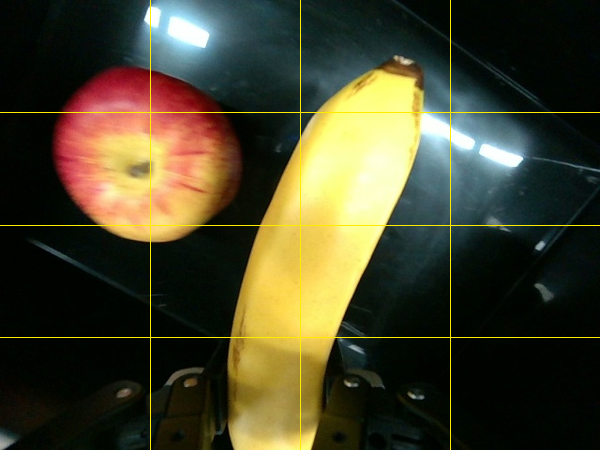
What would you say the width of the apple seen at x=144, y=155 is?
6.9 centimetres

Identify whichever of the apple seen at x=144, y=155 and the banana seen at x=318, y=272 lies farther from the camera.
The apple

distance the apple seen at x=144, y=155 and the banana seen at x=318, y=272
8.0 centimetres

